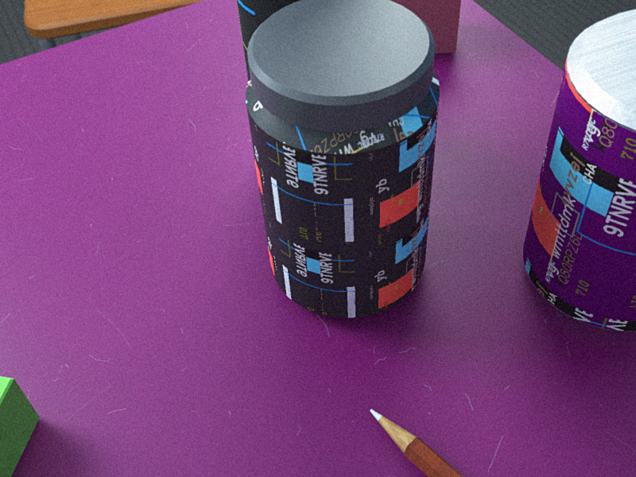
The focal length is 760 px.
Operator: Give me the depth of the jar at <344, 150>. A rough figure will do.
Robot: 25 centimetres
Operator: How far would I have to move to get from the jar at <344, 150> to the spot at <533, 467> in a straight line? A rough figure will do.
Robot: 14 centimetres
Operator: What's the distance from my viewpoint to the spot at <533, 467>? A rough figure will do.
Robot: 28 centimetres
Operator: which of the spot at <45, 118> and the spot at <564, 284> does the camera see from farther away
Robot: The spot at <45, 118>
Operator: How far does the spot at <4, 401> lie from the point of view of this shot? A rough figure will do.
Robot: 28 centimetres
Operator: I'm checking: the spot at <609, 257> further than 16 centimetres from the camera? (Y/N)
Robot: Y
